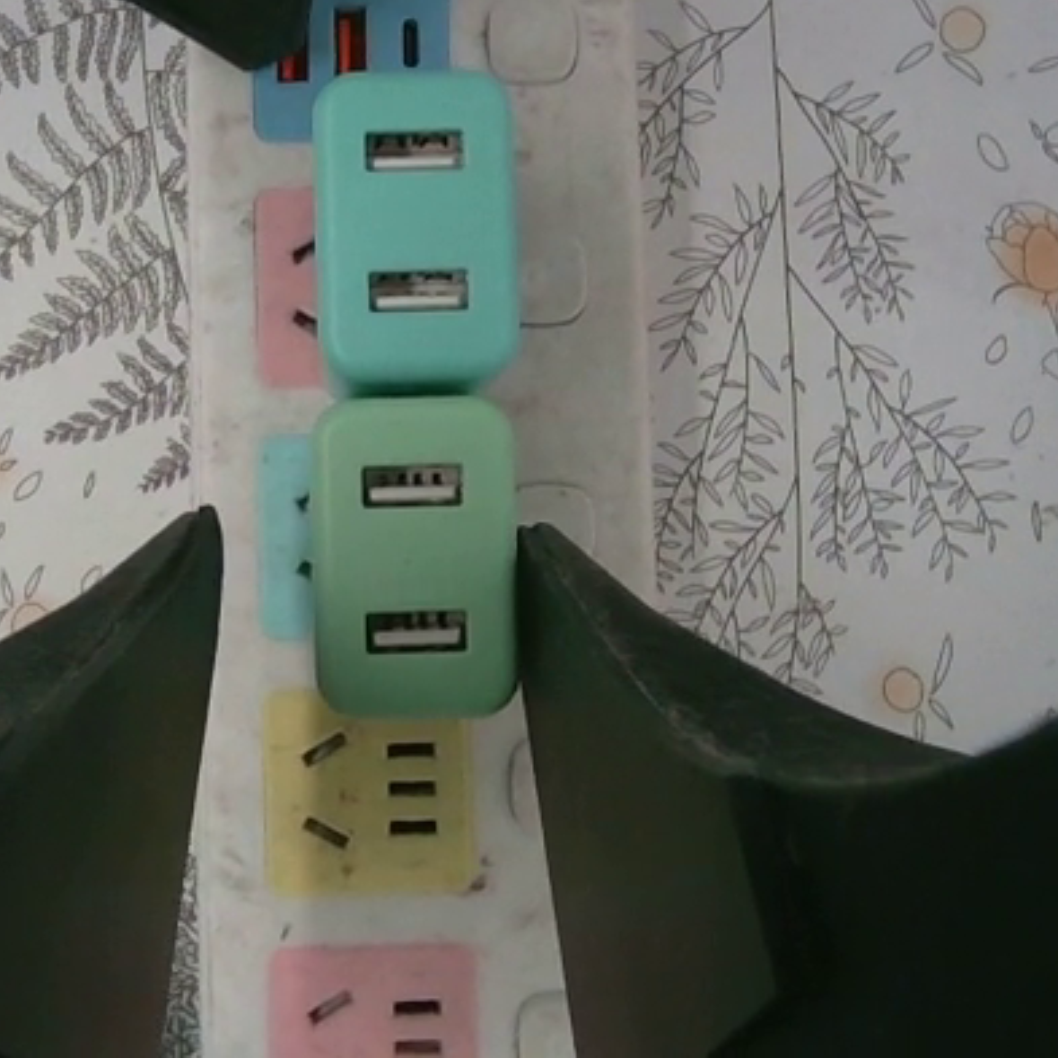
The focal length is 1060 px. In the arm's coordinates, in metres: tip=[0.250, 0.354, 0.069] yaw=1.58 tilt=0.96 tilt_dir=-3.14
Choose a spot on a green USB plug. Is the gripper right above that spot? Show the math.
Green USB plug: pixel (410, 472)
Going straight down, the gripper lands at: (364, 543)
Gap right in the image ~ 0.005 m
Gap up in the image ~ 0.009 m
Image right, in the arm's axes = (cos(yaw), sin(yaw)) = (cos(1.58), sin(1.58)) = (-0.009, 1.000)
Image up, in the arm's axes = (-sin(yaw), cos(yaw)) = (-1.000, -0.009)
Move = gap right * image right + gap up * image up = 0.005 * (-0.009, 1.000) + 0.009 * (-1.000, -0.009) = (-0.009, 0.005) m
New position = tip + move = (0.250, 0.354) + (-0.009, 0.005) = (0.241, 0.359) m
Length of the move = sqrt((-0.009)**2 + 0.005**2) = 0.010 m
Lined up (within 0.02 m)? 0.010 < 0.02, so yes
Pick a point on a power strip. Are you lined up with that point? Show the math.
Power strip: pixel (421, 935)
Going straight down, the gripper lands at: (364, 543)
Gap right in the image ~ 0.010 m
Gap up in the image ~ -0.065 m
Image right, in the arm's axes = (cos(yaw), sin(yaw)) = (cos(1.58), sin(1.58)) = (-0.009, 1.000)
Image up, in the arm's axes = (-sin(yaw), cos(yaw)) = (-1.000, -0.009)
Move = gap right * image right + gap up * image up = 0.010 * (-0.009, 1.000) + (-0.065) * (-1.000, -0.009) = (0.065, 0.011) m
New position = tip + move = (0.250, 0.354) + (0.065, 0.011) = (0.315, 0.365) m
Length of the move = sqrt(0.065**2 + 0.011**2) = 0.066 m
Lined up (within 0.02 m)? 0.066 >= 0.02, so no
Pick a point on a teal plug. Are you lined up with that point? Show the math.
Teal plug: pixel (415, 149)
Going straight down, the gripper lands at: (364, 543)
Gap right in the image ~ 0.005 m
Gap up in the image ~ 0.050 m
Image right, in the arm's axes = (cos(yaw), sin(yaw)) = (cos(1.58), sin(1.58)) = (-0.009, 1.000)
Image up, in the arm's axes = (-sin(yaw), cos(yaw)) = (-1.000, -0.009)
Move = gap right * image right + gap up * image up = 0.005 * (-0.009, 1.000) + 0.050 * (-1.000, -0.009) = (-0.050, 0.005) m
New position = tip + move = (0.250, 0.354) + (-0.050, 0.005) = (0.200, 0.359) m
Length of the move = sqrt((-0.050)**2 + 0.005**2) = 0.050 m
Lined up (within 0.02 m)? 0.050 >= 0.02, so no
